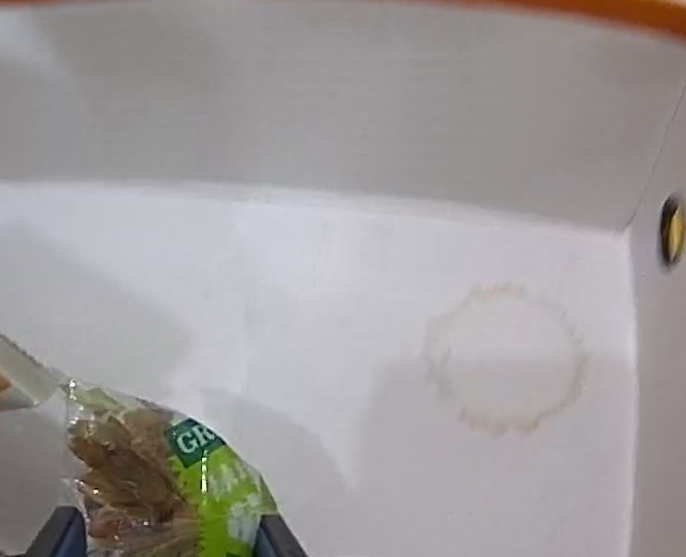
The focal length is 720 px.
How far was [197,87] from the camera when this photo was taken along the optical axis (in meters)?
0.245

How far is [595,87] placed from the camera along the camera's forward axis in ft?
0.711

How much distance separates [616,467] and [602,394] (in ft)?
0.087

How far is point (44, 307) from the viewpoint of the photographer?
0.900ft

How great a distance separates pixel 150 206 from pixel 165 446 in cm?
17.6

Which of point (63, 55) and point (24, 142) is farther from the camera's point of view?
point (24, 142)

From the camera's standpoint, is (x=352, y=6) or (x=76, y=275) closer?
(x=352, y=6)

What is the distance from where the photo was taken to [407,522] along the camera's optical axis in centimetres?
22.7

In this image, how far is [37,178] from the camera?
0.303 metres

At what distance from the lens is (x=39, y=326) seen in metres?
0.270

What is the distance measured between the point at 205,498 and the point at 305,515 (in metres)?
0.103

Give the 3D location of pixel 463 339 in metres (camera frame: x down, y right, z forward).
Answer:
(0.021, 0.043, 0.259)

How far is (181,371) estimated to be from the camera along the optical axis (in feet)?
0.845

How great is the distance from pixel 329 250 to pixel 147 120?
8.5cm

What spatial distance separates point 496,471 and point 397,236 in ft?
0.318

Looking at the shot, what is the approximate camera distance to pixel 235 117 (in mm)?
257

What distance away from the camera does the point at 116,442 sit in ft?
0.454

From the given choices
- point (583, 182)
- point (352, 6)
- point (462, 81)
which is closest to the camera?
point (352, 6)

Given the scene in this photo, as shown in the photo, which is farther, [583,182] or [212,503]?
[583,182]

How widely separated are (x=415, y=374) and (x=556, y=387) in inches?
2.01

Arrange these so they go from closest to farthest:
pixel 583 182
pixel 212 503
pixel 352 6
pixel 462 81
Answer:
1. pixel 212 503
2. pixel 352 6
3. pixel 462 81
4. pixel 583 182

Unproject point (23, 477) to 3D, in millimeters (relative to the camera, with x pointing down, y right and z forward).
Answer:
(71, -112, 234)

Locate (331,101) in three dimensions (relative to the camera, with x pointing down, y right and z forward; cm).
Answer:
(-6.0, -0.2, 24.4)
